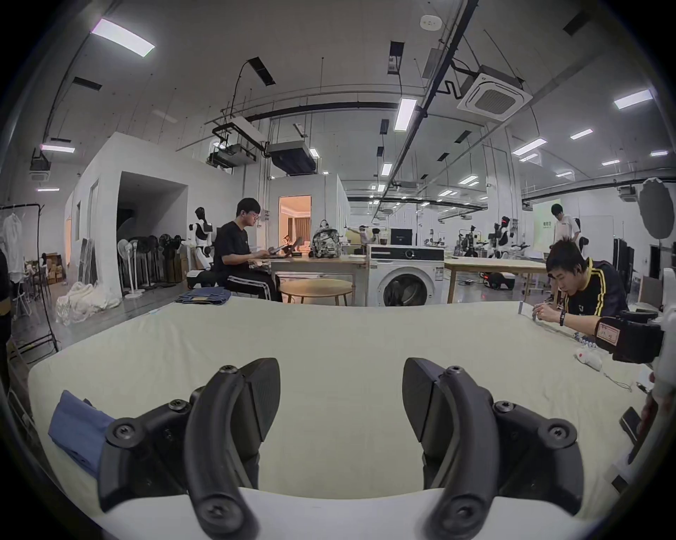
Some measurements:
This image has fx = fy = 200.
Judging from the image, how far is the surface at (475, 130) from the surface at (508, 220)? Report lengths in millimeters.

roughly 4637 mm

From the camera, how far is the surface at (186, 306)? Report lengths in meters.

Close to 0.773 m.

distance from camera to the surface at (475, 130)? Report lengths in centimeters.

It's about 496.5 cm away.

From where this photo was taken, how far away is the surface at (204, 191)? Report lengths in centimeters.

Roughly 430.6 cm.

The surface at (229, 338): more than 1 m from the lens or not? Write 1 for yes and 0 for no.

0

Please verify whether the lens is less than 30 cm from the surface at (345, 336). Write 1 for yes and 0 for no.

0

